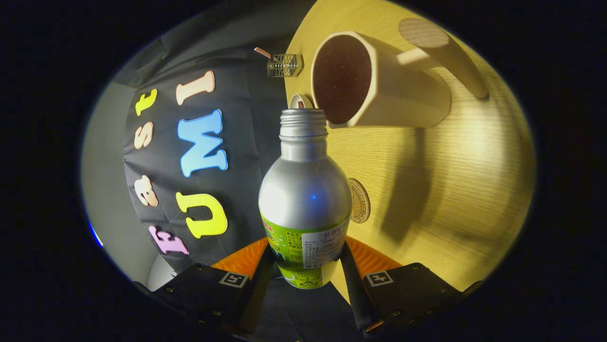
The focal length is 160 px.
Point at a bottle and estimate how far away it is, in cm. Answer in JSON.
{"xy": [303, 199], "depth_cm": 7.9}
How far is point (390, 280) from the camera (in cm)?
5.8
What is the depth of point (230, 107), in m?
0.631
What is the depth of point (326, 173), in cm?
8.6
